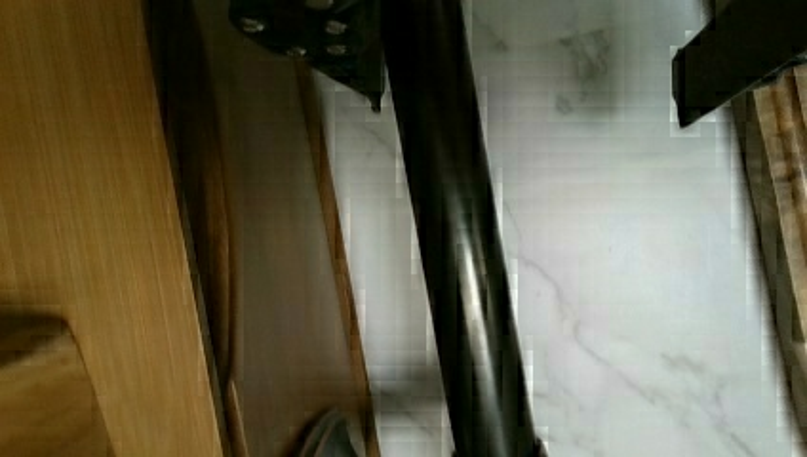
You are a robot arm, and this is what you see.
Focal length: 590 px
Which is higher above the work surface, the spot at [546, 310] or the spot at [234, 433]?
spot at [234, 433]
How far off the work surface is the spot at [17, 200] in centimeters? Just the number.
12.7
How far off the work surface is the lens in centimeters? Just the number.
22.9
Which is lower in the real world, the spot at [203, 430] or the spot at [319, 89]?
spot at [319, 89]
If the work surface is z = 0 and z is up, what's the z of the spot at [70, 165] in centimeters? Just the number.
12.7
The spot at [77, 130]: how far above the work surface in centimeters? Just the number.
12.7
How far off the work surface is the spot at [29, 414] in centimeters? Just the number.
14.2
